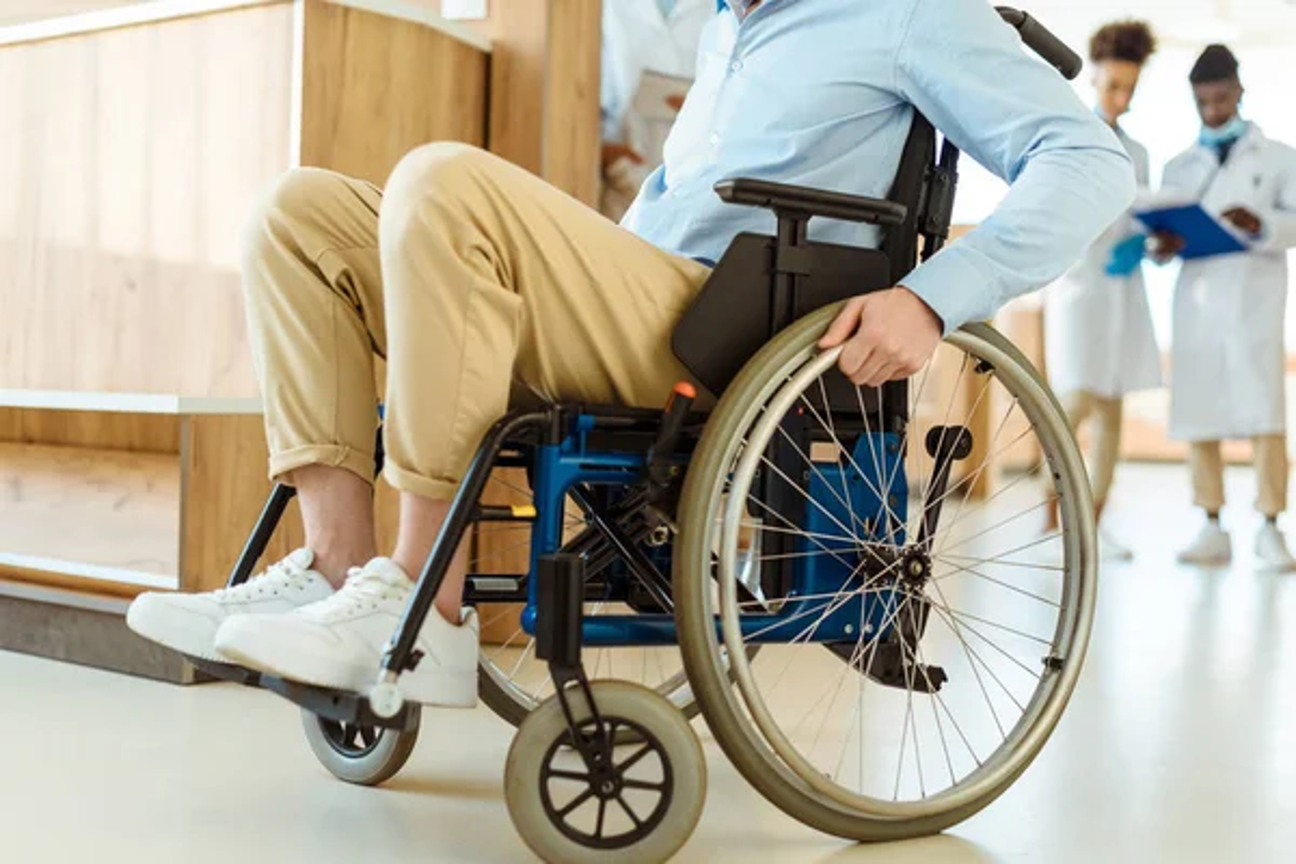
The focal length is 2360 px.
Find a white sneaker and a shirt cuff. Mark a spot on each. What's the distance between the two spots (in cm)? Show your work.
White sneaker: pixel (359, 640), depth: about 262.1 cm
Shirt cuff: pixel (953, 288), depth: about 270.9 cm
Offset in the image plane: about 77.9 cm
Depth offset = 270.9 - 262.1 = 8.8 cm
Straight-line distance = sqrt(offset in the image plane^2 + depth offset^2) = sqrt(77.9^2 + 8.8^2) = 78.4 cm
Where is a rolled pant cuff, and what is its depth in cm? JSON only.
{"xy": [322, 459], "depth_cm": 281.8}
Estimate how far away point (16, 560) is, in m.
3.931
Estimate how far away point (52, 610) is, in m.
3.895
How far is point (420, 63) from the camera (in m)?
4.135
